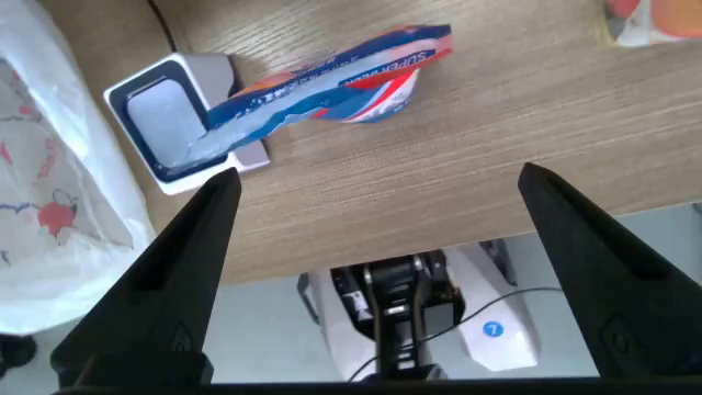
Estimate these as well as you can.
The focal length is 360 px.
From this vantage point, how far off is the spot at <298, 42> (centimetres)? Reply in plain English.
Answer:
The spot at <298, 42> appears at a camera distance of 31.2 centimetres.
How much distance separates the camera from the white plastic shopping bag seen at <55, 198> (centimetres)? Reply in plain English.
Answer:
The distance between the lens and the white plastic shopping bag seen at <55, 198> is 41.6 centimetres.
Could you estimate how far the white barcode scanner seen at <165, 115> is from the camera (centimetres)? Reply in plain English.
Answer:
Seen from the camera, the white barcode scanner seen at <165, 115> lies at a depth of 29.7 centimetres.
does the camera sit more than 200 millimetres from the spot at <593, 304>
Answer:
no
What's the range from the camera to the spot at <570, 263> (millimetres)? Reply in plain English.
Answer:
From where the picture was taken, the spot at <570, 263> is about 96 millimetres away.
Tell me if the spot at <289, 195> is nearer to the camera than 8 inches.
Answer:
no
